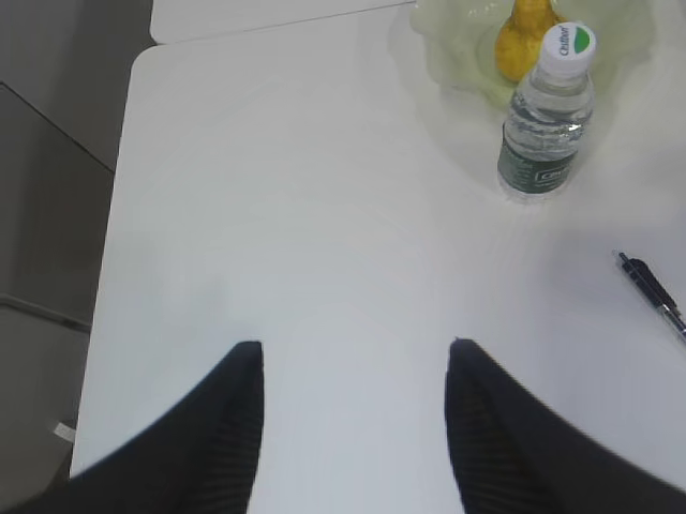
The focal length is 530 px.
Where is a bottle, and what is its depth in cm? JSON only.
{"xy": [551, 106], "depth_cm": 36.2}
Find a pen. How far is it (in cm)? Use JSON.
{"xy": [637, 270], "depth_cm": 43.1}
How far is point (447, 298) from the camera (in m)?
0.459
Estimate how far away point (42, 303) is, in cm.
98.9
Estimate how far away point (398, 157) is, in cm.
52.3
